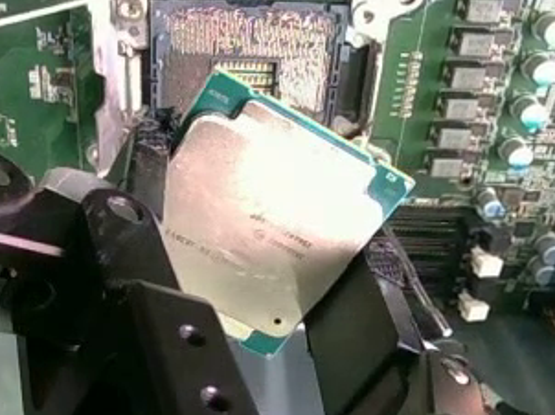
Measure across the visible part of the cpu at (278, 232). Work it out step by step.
Physical span: about 4.1 cm
Opposite edges: (167, 167), (343, 270)
Span in pixels = sqrt((343 - 167)^2 + (270 - 167)^2) = 204 px
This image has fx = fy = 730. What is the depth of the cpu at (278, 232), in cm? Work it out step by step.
Distance from the camera = focal length * physical span / span in pixels = 730 * 4.1 / 204 = 14.7 cm
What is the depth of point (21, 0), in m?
0.218
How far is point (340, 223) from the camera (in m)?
0.141
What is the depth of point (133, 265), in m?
0.105
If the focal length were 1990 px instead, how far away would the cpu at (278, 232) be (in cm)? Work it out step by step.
Distance from the camera = focal length * physical span / span in pixels = 1990 * 4.1 / 204 = 40.0 cm
